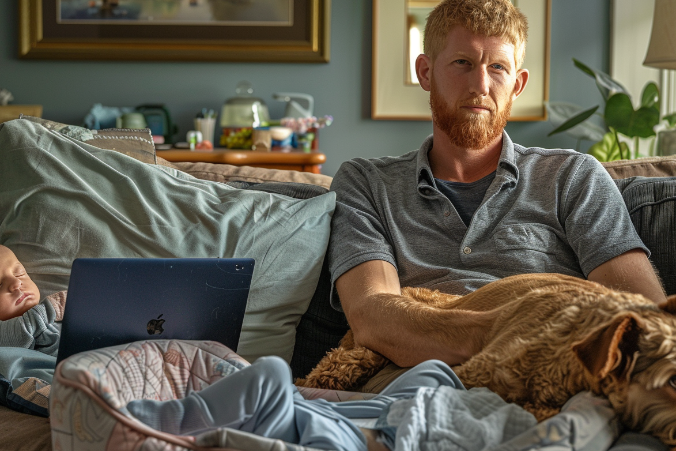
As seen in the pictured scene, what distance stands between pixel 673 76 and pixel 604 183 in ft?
7.59

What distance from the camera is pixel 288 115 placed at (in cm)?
325

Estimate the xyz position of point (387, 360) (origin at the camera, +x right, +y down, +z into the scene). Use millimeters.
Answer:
(94, 256, 1261)

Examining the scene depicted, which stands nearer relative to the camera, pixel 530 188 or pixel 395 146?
pixel 530 188

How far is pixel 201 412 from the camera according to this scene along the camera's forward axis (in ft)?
2.63

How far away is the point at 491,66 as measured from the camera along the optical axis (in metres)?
1.53

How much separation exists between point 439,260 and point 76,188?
0.81 meters

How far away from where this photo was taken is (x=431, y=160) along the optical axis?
1640 millimetres

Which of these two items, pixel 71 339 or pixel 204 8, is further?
pixel 204 8

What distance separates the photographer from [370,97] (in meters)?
3.42

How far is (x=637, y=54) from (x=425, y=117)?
43.5 inches

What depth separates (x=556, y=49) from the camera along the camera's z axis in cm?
339

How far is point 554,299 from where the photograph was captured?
0.97m

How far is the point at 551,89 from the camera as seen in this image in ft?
11.2

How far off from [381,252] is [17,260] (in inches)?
30.1

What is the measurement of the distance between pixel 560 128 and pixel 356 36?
110 cm

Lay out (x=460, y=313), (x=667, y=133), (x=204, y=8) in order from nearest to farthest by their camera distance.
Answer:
(x=460, y=313) < (x=667, y=133) < (x=204, y=8)

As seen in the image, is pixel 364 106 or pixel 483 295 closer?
pixel 483 295

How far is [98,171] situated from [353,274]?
634 mm

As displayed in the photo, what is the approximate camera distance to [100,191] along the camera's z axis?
4.86ft

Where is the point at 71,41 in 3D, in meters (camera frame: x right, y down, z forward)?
(-1.33, -0.92, 3.30)

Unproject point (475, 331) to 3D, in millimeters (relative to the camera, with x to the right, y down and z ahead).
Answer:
(218, 168, 1055)

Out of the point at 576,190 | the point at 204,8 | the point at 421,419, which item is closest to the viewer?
the point at 421,419
